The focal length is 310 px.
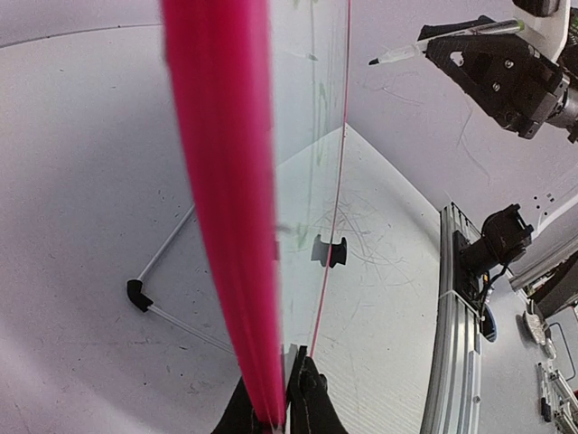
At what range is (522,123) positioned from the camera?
0.178m

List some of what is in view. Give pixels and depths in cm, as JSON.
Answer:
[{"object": "marker", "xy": [406, 52], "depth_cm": 17.8}]

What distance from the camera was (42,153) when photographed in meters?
0.227

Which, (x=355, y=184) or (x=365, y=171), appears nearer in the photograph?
(x=355, y=184)

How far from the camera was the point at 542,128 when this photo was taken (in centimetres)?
48.3

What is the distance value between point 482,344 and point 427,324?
6.07 inches

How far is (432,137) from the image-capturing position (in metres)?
0.611

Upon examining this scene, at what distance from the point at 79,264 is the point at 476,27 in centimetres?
34.7

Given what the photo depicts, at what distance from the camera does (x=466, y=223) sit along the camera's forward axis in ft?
2.113

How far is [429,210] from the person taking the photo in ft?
2.014

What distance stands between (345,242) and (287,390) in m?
0.321

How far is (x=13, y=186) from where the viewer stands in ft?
0.635

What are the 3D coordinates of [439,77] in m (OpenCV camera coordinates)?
(0.333, -0.282, 0.548)

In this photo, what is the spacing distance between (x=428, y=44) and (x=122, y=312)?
28.4cm

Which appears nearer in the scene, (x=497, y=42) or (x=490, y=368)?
(x=497, y=42)

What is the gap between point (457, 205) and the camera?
2.142ft

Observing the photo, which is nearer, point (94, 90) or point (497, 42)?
point (497, 42)

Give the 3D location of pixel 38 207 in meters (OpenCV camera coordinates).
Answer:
(-0.200, -0.003, 0.199)
